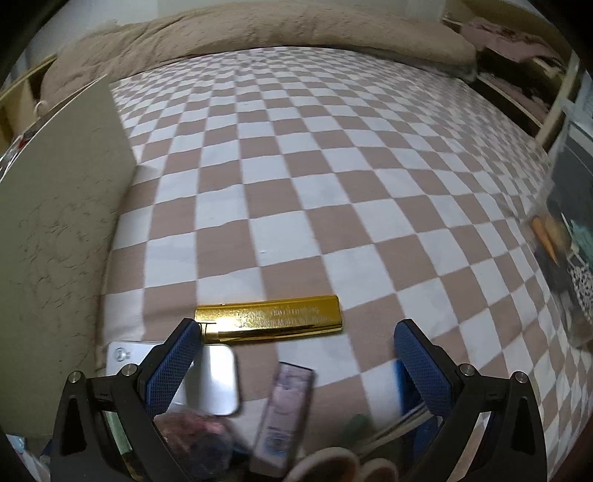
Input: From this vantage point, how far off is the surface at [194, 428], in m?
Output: 0.075 m
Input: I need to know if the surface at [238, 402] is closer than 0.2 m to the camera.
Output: yep
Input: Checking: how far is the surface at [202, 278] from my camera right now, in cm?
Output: 13.1 cm
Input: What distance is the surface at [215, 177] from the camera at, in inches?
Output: 7.0 in
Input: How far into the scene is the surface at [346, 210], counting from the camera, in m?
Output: 0.166 m
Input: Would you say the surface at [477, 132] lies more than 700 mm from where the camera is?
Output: nope
